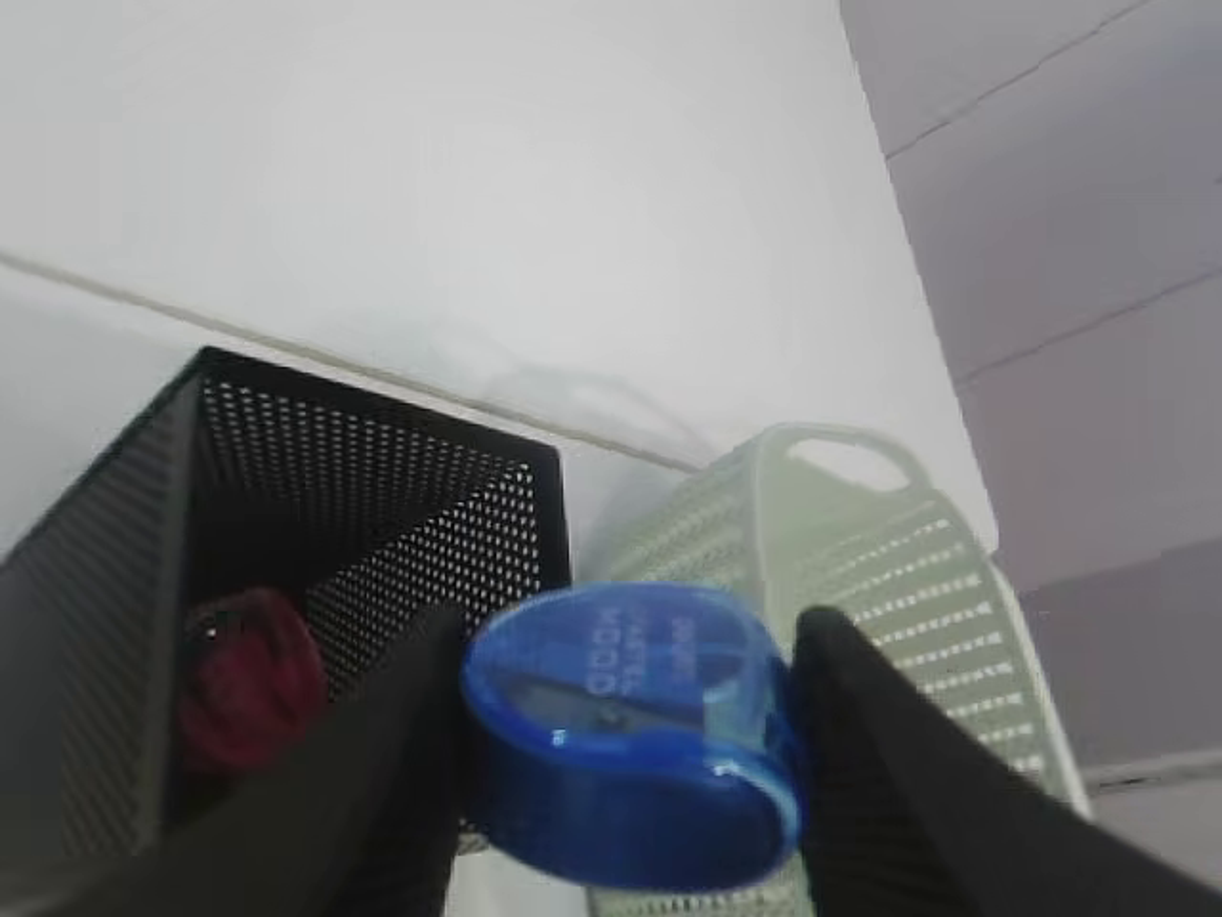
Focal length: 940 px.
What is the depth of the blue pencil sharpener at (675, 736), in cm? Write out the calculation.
Physical size ≈ 3.3 cm
Edges: (474, 747), (790, 730)
Size in the image = sqrt((790 - 474)^2 + (747 - 730)^2) = 316 px
Depth = focal length * physical size / size in the image = 940 * 3.3 / 316 = 9.8 cm
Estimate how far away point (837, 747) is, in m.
0.099
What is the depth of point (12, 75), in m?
0.254
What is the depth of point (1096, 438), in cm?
148.3
